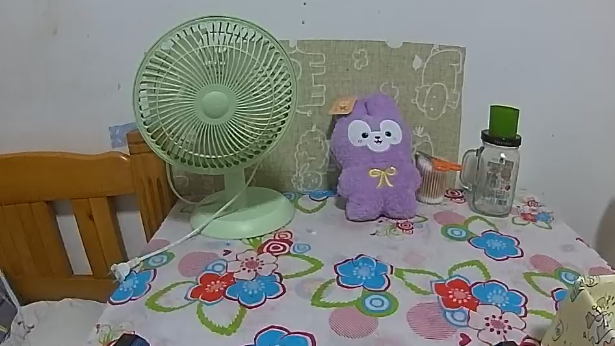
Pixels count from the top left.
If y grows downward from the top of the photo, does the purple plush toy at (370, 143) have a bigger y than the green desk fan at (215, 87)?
yes
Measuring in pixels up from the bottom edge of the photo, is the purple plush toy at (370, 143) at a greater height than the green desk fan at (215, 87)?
no
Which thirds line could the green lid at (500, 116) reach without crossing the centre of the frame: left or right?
right
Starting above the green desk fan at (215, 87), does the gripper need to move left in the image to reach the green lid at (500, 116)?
no
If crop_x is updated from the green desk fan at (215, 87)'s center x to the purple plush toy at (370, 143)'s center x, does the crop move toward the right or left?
right
